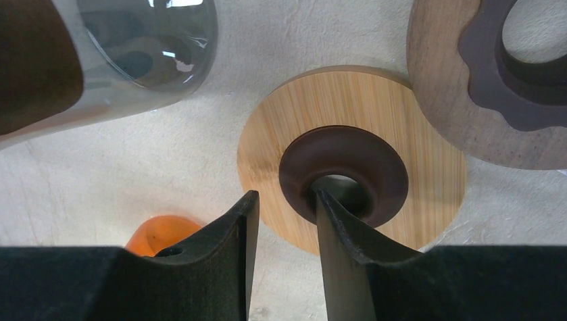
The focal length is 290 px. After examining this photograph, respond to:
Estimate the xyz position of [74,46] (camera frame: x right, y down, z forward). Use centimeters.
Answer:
(-6.0, -3.3, 8.5)

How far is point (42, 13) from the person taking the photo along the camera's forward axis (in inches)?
3.03

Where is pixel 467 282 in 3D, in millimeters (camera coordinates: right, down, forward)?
(20, 13, 31)

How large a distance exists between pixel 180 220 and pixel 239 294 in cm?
15.5

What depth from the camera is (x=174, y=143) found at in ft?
0.64

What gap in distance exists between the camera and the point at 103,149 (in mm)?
217

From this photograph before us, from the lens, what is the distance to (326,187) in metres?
0.15

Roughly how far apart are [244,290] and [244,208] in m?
0.03

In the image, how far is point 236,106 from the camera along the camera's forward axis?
166mm

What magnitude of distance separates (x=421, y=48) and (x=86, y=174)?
0.25 m

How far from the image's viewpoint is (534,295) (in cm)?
3.0

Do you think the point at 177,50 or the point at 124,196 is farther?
the point at 124,196

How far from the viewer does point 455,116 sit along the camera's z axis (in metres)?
0.11

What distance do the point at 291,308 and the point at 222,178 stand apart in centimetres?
13.8

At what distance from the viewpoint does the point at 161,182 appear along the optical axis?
0.22 meters

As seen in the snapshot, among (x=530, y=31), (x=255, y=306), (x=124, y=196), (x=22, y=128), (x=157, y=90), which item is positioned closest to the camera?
(x=22, y=128)

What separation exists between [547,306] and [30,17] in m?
0.11

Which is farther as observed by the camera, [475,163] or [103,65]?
[103,65]

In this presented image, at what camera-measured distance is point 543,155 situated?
10.7cm

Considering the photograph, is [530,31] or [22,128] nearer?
[22,128]

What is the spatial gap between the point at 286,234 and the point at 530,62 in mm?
150

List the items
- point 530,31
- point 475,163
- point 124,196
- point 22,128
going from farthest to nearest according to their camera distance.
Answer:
point 124,196 > point 475,163 > point 530,31 > point 22,128

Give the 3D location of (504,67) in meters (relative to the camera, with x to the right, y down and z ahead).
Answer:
(0.078, -0.033, 0.101)
